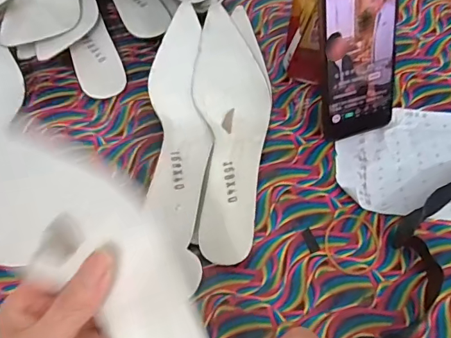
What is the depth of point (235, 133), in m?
0.385
